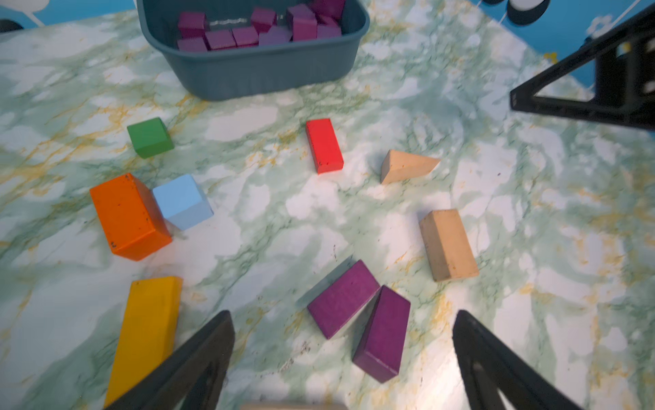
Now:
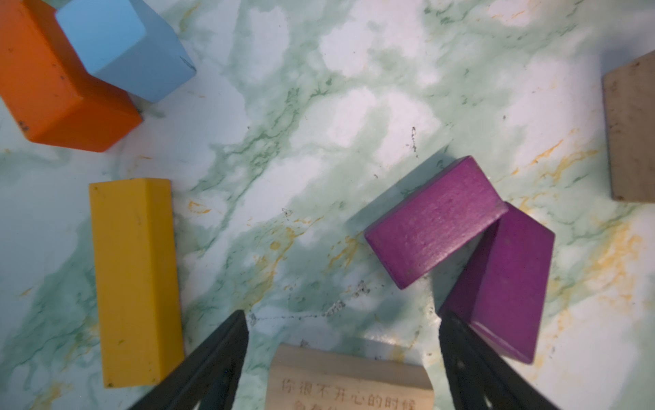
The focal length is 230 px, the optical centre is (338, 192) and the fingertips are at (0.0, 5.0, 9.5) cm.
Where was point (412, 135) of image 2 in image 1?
[333, 249]
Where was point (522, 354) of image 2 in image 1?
[392, 369]
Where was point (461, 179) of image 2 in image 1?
[356, 271]
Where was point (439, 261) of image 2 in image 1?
[348, 319]
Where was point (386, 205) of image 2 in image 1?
[319, 289]
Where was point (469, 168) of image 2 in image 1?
[360, 266]
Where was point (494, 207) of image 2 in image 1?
[375, 287]
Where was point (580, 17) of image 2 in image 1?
[405, 196]
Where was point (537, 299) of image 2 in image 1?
[400, 337]
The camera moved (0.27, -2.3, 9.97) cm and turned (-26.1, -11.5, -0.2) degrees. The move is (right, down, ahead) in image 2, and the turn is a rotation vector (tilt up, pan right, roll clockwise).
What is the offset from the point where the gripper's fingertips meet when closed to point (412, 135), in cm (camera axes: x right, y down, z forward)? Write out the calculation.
In image 1: (333, 249)
Lens distortion: small
Without the rotation = (333, 249) rotated by (26.1, 11.5, 0.2) degrees = (380, 142)
Shift in x = 380 − 412 = -32 px
Pixels from centre = 380 − 338 = 42 px
Depth = (focal length × move right − pixels from centre × move ahead) / shift = (230 × 0.27 − 42 × 9.97) / (-32) = (62.1 − 418.74) / (-32) = -356.64 / (-32) = 11.1 cm
Right of the camera ≈ 3.6 cm
Down from the camera ≈ -2.6 cm
From the fingertips = (right, down, depth) − fingertips = (3.6, -2.6, 11.1) − (0.0, 5.0, 9.5) = (3.6, -7.6, 1.6) cm
Between the fingers? no
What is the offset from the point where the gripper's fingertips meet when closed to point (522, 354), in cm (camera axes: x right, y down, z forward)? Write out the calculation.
In image 1: (392, 369)
Lens distortion: small
Without the rotation = (392, 369) rotated by (26.1, 11.5, 0.2) degrees = (427, 244)
Shift in y = 244 − 354 = -110 px
Pixels from centre = 244 − 192 = 52 px
Depth = (focal length × move down − pixels from centre × move ahead) / shift = (230 × (-2.3) − 52 × 9.97) / (-110) = (-529 − 518.44) / (-110) = -1047.44 / (-110) = 9.5 cm
Right of the camera ≈ 7.6 cm
Down from the camera ≈ 6.3 cm
From the fingertips = (right, down, depth) − fingertips = (7.6, 6.3, 9.5) − (0.0, 5.0, 9.5) = (7.6, 1.3, 0.0) cm
Between the fingers? no
